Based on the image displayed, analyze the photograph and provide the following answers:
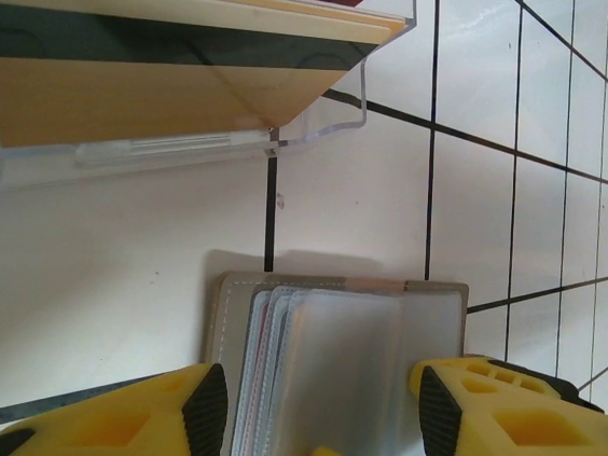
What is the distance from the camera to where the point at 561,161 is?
0.335 meters

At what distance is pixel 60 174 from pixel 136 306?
0.041m

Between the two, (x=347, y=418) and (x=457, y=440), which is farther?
(x=347, y=418)

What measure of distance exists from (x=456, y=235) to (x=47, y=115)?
0.202m

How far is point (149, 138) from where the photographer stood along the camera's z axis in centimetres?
11.7

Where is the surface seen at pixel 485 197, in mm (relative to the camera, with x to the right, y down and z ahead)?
(110, -18, 254)

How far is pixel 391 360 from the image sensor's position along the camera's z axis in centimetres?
18.2

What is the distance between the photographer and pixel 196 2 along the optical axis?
0.075 metres

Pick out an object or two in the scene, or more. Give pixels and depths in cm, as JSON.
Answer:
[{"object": "yellow card", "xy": [115, 87], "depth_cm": 8.8}]

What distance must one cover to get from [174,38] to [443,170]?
173 mm

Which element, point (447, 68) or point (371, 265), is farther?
point (447, 68)

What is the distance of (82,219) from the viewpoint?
112 mm

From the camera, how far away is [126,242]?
4.72 inches

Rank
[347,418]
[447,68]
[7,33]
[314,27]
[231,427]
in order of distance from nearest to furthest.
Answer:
1. [7,33]
2. [314,27]
3. [231,427]
4. [347,418]
5. [447,68]

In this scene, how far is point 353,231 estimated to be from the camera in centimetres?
17.9

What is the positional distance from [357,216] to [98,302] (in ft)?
0.343

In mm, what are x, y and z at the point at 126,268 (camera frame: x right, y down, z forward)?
(-49, 11, 120)

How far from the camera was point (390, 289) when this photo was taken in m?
0.190
